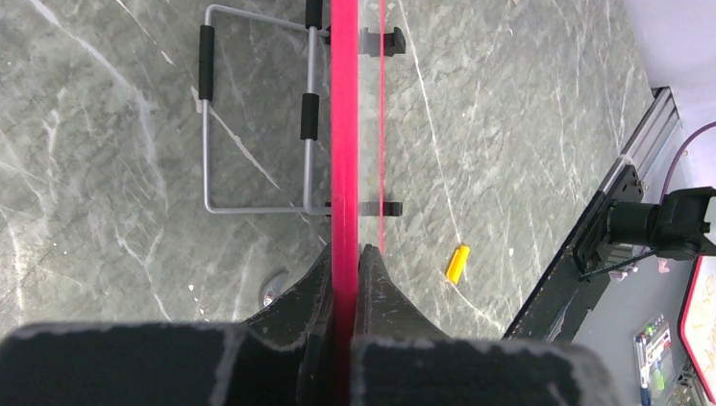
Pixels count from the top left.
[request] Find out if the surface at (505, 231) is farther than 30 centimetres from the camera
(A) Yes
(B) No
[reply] (A)
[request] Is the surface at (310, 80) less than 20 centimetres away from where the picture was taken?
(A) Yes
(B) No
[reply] (B)
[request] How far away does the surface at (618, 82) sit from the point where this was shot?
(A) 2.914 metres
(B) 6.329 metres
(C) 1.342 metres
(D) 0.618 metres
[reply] (D)
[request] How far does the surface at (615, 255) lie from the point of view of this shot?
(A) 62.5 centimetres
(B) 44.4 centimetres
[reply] (A)
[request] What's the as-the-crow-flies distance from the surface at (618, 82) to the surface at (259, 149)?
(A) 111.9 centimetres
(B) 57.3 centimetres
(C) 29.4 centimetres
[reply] (B)
